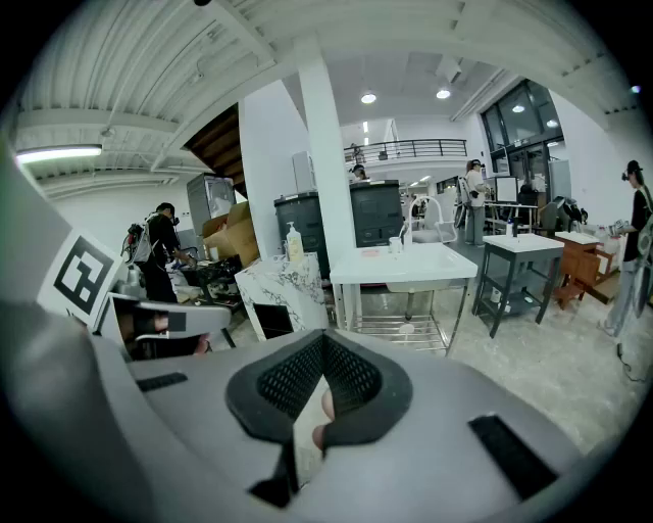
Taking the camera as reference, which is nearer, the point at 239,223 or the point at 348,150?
the point at 239,223

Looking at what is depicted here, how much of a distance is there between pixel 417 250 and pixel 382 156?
611.7cm

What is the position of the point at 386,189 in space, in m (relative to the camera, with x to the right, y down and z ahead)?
(0.550, -0.620, 1.302)

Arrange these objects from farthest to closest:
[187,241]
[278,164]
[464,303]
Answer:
[187,241]
[278,164]
[464,303]

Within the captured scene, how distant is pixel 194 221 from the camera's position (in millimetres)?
1887

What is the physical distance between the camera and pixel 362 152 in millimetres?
5447

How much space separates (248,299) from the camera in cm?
98.8

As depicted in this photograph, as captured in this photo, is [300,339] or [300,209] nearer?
[300,339]

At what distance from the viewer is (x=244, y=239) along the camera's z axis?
159.6 centimetres

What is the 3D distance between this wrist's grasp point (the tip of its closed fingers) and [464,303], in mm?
932

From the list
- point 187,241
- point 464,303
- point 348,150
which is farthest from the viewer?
point 348,150

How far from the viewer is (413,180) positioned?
5284mm

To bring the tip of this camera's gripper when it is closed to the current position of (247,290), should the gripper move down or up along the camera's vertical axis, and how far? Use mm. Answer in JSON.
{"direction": "down", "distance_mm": 178}

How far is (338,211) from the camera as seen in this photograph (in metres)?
1.113

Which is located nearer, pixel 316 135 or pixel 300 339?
pixel 300 339

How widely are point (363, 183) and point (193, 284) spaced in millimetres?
1835

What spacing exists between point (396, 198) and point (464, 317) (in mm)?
1117

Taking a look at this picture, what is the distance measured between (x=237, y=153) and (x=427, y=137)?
6.842 metres

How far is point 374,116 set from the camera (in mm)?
4601

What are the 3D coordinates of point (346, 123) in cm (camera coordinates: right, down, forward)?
(79.0, -531.8, 496.2)

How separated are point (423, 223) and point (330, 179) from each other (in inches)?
60.04

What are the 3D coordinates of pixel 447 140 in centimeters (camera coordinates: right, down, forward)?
(488.3, -469.8, 434.3)

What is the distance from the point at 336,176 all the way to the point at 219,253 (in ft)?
4.850

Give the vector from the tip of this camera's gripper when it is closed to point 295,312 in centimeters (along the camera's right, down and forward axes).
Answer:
(-18.6, 29.0, 80.3)

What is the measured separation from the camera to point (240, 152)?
6.765 feet

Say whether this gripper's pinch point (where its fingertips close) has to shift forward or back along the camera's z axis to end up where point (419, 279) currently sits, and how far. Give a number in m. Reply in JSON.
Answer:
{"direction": "forward", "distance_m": 0.533}

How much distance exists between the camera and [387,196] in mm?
1318
